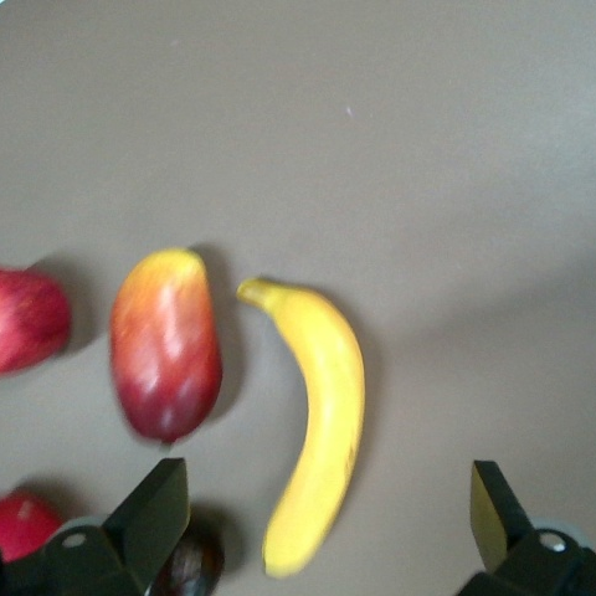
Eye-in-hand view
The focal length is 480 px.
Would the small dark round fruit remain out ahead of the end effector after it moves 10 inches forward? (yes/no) no
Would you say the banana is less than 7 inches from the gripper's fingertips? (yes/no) yes
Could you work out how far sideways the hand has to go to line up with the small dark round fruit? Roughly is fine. 4 inches left to line up with the small dark round fruit.
